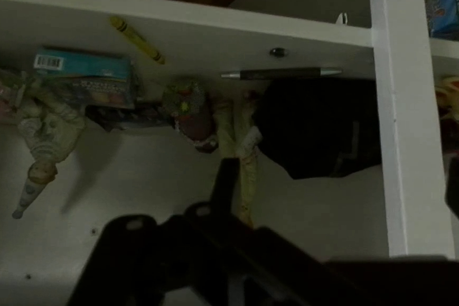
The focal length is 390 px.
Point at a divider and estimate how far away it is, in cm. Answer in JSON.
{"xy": [406, 100], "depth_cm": 34.2}
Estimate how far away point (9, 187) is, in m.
0.622
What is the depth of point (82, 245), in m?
0.630
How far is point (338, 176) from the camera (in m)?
0.503
